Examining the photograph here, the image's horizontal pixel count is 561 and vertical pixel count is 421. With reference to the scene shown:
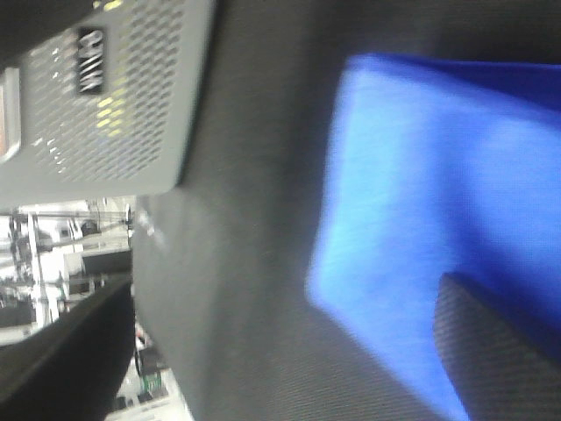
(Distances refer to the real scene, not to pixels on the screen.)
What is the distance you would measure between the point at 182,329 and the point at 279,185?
271mm

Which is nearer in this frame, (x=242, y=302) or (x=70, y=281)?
(x=242, y=302)

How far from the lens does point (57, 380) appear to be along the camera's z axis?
3.22 inches

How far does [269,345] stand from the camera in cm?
31.6

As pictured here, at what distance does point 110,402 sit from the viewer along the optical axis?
0.10m

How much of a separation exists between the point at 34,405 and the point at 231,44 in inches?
11.80

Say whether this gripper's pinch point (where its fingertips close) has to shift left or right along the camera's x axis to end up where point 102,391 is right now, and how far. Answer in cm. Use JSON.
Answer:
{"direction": "left", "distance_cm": 4.1}

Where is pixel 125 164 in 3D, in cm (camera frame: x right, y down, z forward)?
(-15.8, -3.2, 44.9)

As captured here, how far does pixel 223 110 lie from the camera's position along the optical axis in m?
0.35

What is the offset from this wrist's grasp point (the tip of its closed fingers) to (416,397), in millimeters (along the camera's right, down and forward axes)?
(61, 60, 80)

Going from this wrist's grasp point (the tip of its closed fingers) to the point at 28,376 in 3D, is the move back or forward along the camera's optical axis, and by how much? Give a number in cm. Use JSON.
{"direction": "back", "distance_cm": 4.7}

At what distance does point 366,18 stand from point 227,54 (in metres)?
0.16

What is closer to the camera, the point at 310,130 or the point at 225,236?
the point at 310,130

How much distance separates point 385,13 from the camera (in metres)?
0.20

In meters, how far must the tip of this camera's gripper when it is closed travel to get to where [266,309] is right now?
0.20

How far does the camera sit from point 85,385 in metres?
0.09

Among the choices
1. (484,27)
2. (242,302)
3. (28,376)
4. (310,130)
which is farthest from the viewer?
(242,302)

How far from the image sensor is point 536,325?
8.9 centimetres

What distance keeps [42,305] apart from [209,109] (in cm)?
303.2

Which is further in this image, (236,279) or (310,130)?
(236,279)

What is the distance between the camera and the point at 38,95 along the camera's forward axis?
1.231 feet

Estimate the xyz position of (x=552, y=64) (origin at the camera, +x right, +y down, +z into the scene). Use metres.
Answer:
(0.086, -0.041, 0.140)

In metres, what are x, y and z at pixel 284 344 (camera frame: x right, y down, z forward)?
(0.002, 0.101, 0.297)

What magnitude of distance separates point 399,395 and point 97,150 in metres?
0.35

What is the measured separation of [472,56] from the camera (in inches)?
6.49

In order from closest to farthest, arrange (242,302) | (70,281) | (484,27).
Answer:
1. (484,27)
2. (242,302)
3. (70,281)

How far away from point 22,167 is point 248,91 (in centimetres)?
23.7
